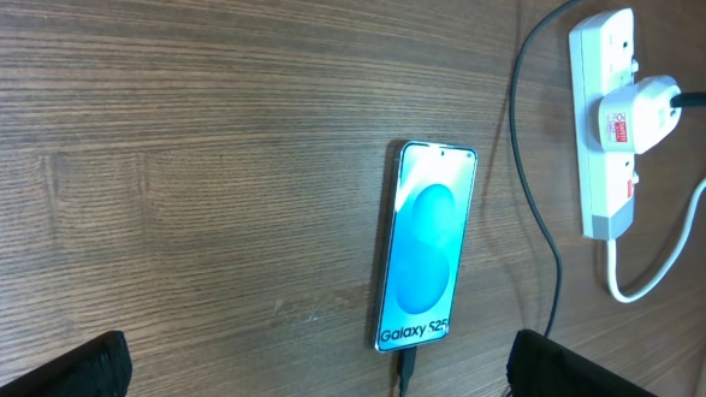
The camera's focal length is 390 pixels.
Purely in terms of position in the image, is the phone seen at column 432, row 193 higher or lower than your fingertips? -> The phone seen at column 432, row 193 is higher in the image.
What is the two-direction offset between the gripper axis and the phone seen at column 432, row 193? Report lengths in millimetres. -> Move 74 mm to the right and 31 mm down.
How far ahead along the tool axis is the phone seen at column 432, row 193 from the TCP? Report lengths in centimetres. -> Looks like 17.2 cm.
